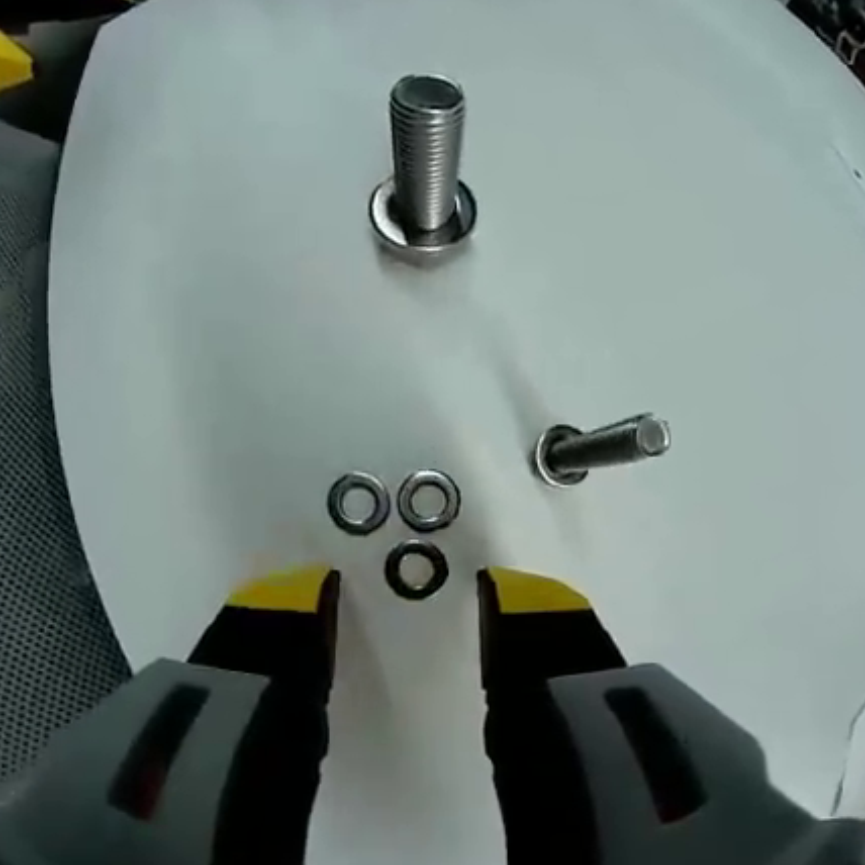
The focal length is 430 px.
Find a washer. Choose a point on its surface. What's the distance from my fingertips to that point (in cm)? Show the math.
Where the fingertips would meet: pixel (424, 559), depth ≈ 12.8 cm
Washer: pixel (423, 479), depth ≈ 13.2 cm
Ahead = object depth - fingertip depth = 13.2 - 12.8 = 0.4 cm
Right of the fingertips ≈ 0.0 cm
Down from the fingertips ≈ -2.5 cm
Straight-line distance = sqrt(ahead^2 + right^2 + down^2) = sqrt(0.4^2 + 0.0^2 + (-2.5)^2) = 2.5 cm
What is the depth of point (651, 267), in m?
0.147
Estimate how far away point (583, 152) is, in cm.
16.2
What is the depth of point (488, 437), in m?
0.135
